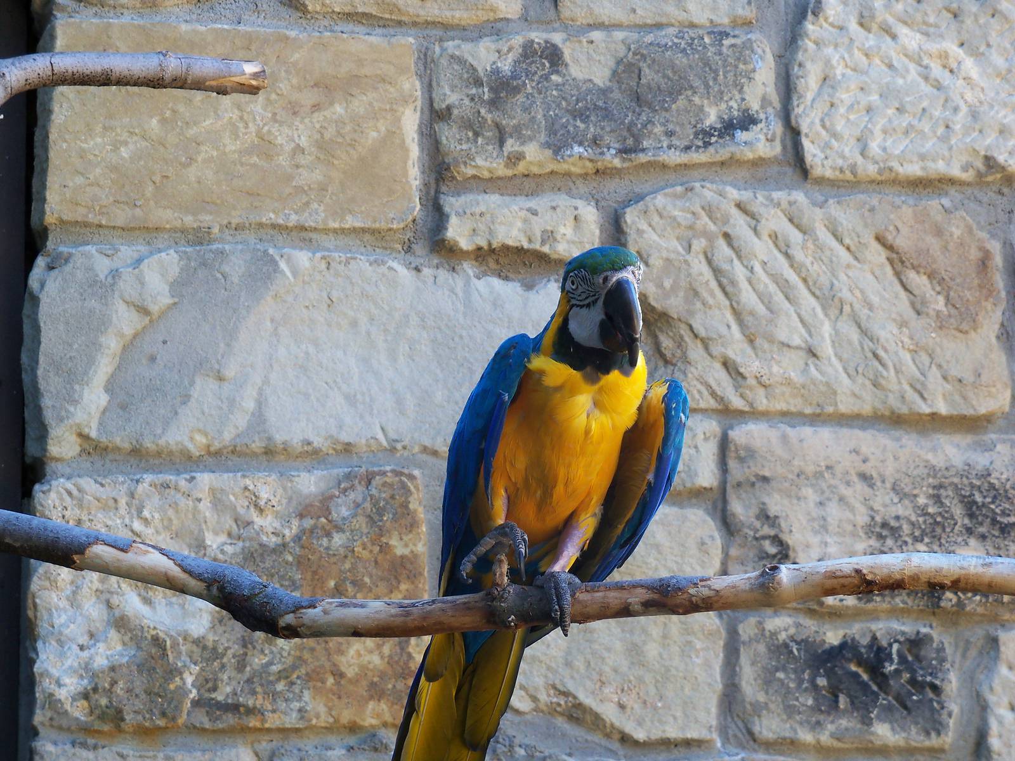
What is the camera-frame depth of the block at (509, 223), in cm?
296.9
